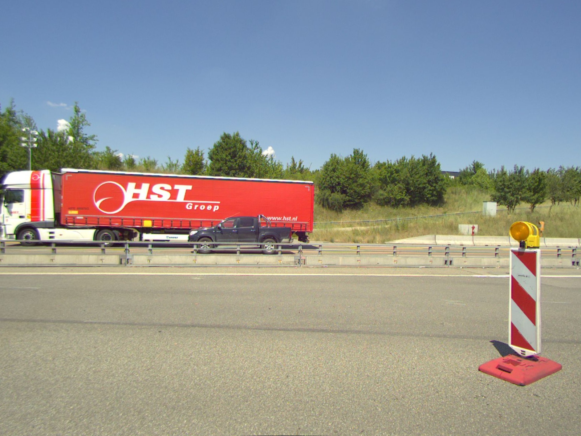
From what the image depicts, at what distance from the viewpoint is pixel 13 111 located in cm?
3646

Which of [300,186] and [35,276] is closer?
[35,276]

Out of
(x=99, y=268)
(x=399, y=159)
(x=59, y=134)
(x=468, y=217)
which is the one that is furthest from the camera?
(x=399, y=159)

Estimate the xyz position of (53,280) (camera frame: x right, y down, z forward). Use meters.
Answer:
(-5.27, 1.33, 7.92)

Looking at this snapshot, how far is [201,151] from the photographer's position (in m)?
44.8

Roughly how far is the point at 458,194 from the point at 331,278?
5789 cm

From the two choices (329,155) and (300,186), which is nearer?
(300,186)

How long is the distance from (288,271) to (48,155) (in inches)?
1203

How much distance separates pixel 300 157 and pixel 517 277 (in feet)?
180

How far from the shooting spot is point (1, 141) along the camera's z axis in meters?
31.1

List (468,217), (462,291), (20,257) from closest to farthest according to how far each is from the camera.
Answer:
(462,291), (20,257), (468,217)

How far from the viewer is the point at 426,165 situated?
55.8m

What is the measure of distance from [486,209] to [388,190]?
15.4m

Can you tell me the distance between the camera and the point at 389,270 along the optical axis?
1111cm

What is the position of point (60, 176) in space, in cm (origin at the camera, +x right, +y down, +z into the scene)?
(-1208, -213, 1878)

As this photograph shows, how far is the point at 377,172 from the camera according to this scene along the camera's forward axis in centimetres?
5186

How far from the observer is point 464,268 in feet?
40.7

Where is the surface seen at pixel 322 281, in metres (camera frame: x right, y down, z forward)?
(0.78, 1.49, 8.74)

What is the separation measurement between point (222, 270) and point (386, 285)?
4.67 meters

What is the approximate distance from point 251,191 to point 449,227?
2272 centimetres

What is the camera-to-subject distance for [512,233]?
31.7 m

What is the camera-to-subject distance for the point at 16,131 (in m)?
31.1

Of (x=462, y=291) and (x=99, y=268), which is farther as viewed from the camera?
(x=99, y=268)
